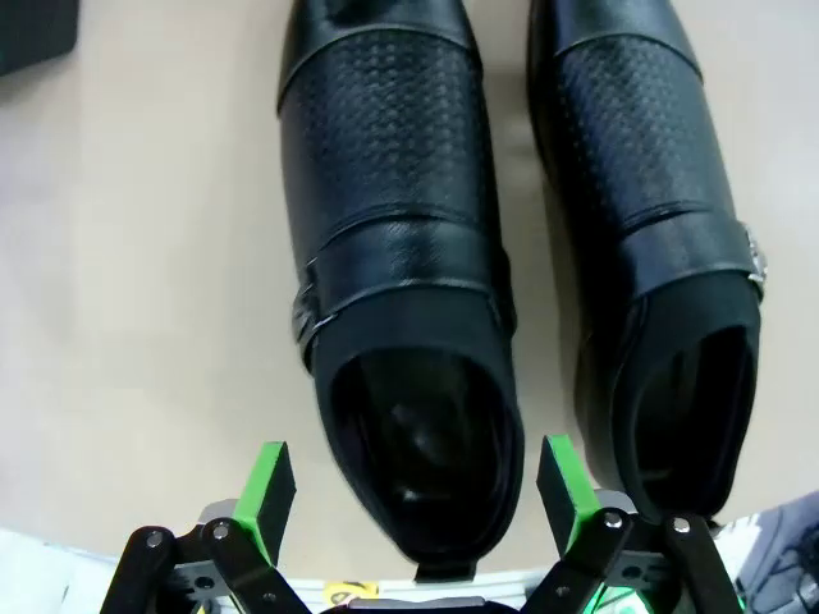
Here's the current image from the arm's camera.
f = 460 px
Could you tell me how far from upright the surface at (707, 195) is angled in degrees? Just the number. 53
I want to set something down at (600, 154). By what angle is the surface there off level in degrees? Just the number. 53
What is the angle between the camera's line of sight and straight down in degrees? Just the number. 19
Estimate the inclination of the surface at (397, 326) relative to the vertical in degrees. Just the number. 54
